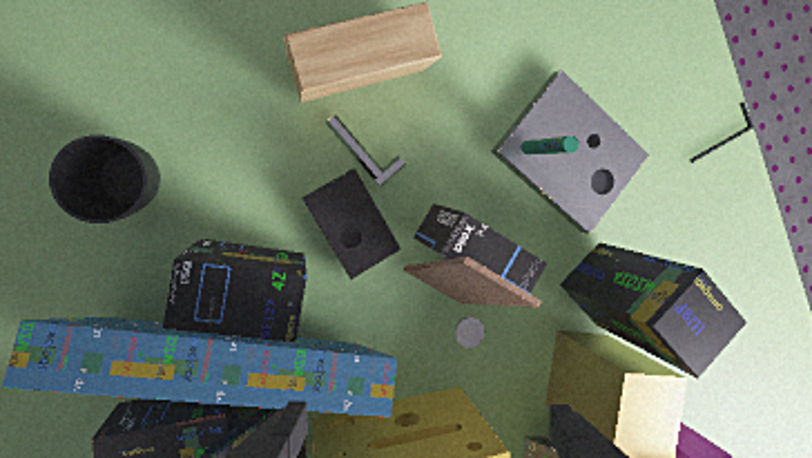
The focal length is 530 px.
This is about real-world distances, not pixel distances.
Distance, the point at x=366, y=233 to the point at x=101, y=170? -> around 0.183 meters
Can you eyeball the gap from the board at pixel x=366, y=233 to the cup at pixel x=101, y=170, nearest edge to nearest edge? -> around 0.092 meters
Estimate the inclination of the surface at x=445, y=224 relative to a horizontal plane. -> around 89°
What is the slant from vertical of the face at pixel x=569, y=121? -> around 90°
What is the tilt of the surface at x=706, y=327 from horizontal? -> around 0°
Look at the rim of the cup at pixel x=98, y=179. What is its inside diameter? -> around 0.047 meters
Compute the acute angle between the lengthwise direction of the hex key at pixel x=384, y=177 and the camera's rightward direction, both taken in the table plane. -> around 49°
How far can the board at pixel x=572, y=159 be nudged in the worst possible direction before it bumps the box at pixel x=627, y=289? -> around 0.018 meters
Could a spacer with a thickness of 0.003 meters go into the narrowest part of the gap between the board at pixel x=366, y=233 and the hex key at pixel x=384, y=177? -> yes
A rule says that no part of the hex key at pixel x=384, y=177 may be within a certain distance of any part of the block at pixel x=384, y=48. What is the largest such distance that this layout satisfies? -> around 0.015 meters
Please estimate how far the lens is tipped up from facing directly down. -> around 14°
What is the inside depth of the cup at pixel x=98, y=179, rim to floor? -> around 0.057 meters
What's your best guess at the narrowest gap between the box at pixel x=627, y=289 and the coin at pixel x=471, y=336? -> around 0.072 meters
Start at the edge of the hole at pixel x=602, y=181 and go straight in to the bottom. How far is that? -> around 0.010 meters
